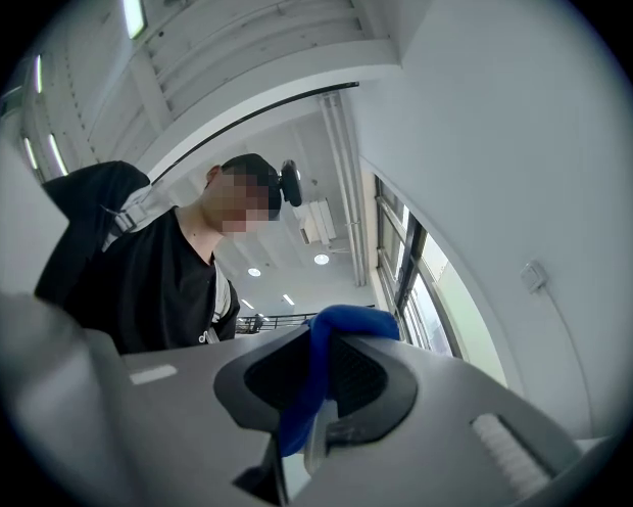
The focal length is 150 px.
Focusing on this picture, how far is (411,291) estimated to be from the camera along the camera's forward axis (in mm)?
2290

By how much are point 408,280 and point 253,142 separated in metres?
4.196

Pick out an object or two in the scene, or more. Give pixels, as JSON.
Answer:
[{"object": "cloth", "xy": [315, 371]}]

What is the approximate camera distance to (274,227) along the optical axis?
14.623ft

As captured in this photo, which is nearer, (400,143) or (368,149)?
(400,143)

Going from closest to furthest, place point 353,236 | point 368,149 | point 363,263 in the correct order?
point 368,149 → point 353,236 → point 363,263

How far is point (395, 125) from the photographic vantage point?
0.996 m

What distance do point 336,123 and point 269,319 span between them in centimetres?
661.9

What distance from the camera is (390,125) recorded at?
1081 millimetres

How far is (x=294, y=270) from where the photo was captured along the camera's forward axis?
19.100 feet

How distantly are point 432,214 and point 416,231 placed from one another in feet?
2.834

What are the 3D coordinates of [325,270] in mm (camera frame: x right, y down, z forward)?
(339, 660, 6029)

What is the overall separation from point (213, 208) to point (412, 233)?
2031 millimetres

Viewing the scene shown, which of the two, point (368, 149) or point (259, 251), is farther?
point (259, 251)

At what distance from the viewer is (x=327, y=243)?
5.328 meters

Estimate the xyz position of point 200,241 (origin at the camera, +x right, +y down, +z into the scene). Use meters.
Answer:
(-0.250, -0.025, 0.291)

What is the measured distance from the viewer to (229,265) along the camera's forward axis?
5.329 meters

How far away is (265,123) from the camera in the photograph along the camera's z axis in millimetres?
2491
